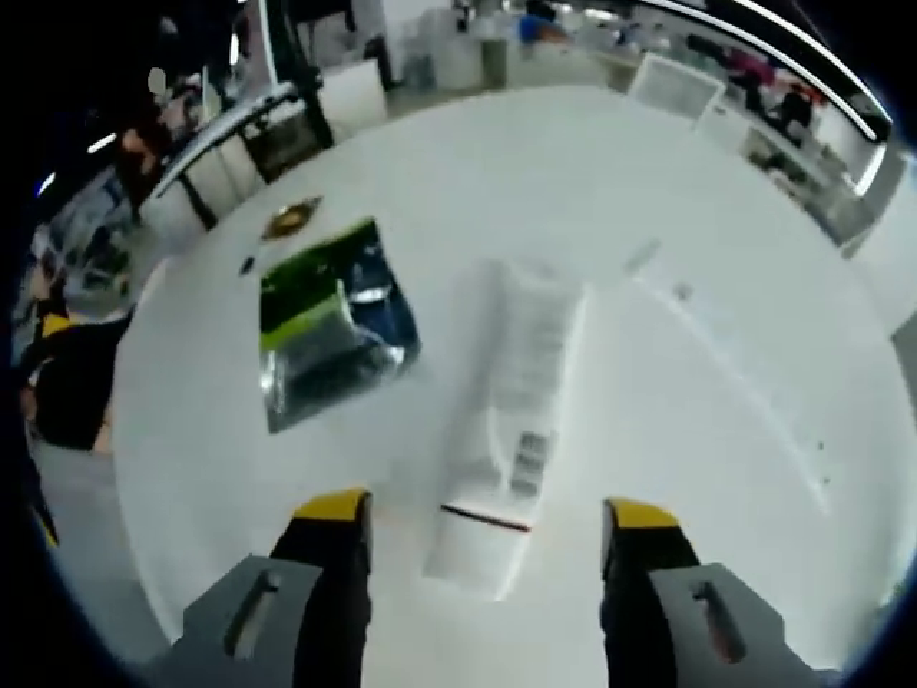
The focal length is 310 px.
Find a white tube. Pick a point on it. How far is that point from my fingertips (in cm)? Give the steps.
Where the fingertips would meet: at (502, 483), depth ≈ 12.8 cm
White tube: at (502, 469), depth ≈ 12.1 cm
Ahead = object depth - fingertip depth = 12.1 - 12.8 = -0.7 cm
Right of the fingertips ≈ -0.1 cm
Down from the fingertips ≈ -0.9 cm
Distance = √(ahead² + right² + down²) = √((-0.7)² + (-0.1)² + (-0.9)²) = 1.1 cm
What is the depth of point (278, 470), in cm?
14.8
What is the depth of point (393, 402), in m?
0.17
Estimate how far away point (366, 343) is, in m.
0.18
